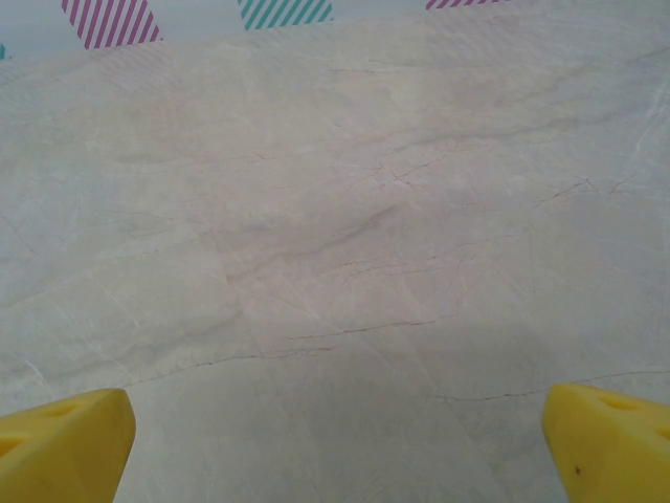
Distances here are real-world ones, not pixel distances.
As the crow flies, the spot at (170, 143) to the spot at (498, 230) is 22cm.
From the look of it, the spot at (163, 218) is 24cm from the camera.
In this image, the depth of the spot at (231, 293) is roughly 20cm.
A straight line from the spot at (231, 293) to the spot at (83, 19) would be 38cm long.
